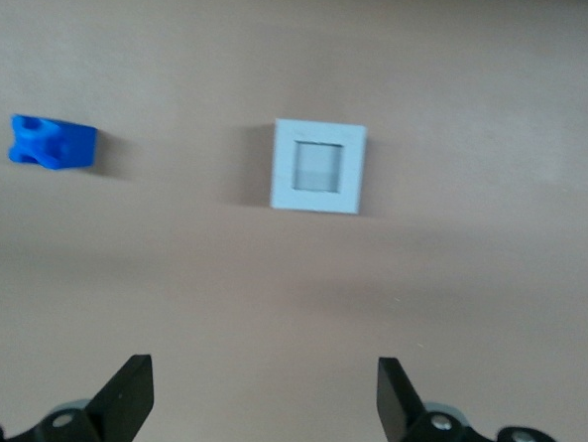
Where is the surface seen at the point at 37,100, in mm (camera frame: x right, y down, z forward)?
(-289, -135, 429)

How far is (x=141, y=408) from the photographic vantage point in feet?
0.419

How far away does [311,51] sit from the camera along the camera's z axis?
44.2cm

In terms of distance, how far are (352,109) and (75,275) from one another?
15.49 inches

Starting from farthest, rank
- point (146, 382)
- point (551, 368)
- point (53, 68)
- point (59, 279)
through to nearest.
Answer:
point (551, 368) > point (59, 279) > point (53, 68) > point (146, 382)

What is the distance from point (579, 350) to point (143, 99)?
67.9 centimetres

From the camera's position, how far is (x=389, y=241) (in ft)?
1.613

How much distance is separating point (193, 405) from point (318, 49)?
0.483 metres

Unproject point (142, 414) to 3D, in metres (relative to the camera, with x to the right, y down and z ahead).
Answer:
(-0.051, 0.064, 0.126)

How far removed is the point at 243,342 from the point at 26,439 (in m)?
0.419

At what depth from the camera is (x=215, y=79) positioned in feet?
1.442

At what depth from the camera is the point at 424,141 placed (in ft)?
1.546

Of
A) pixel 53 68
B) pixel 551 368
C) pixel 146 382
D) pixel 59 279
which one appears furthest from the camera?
pixel 551 368

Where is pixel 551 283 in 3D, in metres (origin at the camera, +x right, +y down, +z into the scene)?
(0.357, 0.087, 0.521)

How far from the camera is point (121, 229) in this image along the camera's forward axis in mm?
463

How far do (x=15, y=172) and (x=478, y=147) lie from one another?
557mm

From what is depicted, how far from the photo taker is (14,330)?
0.474 meters

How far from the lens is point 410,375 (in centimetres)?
53.0

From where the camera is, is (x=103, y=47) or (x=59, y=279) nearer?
(x=103, y=47)

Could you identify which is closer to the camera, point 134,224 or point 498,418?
point 134,224

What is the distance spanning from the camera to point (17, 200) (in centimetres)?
44.7

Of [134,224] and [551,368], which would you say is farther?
[551,368]

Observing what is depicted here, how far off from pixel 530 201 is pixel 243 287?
392 millimetres
